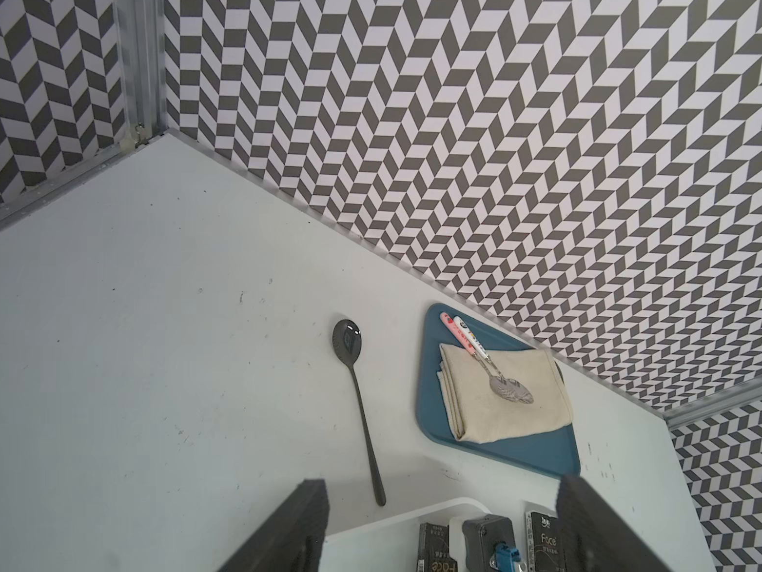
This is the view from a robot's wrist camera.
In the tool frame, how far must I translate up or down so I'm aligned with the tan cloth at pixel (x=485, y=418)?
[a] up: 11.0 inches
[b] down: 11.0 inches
[b]
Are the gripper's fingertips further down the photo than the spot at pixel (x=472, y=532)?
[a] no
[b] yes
[a]
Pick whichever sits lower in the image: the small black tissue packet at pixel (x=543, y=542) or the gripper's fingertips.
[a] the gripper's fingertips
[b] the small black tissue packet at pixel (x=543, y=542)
[b]
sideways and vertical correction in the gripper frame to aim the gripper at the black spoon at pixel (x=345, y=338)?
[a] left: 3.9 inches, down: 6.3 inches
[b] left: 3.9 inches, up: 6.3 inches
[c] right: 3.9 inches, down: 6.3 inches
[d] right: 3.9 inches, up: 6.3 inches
[a]
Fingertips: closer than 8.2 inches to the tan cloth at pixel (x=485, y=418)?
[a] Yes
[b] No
[b]
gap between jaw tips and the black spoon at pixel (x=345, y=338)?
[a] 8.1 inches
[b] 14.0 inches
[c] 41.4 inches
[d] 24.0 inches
[b]
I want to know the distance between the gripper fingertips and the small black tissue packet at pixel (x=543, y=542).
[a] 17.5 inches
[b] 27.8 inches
[a]
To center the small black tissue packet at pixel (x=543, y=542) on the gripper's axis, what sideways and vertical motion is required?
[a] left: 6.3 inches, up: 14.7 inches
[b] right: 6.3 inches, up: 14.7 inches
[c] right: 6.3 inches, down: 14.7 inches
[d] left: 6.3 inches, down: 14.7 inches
[c]
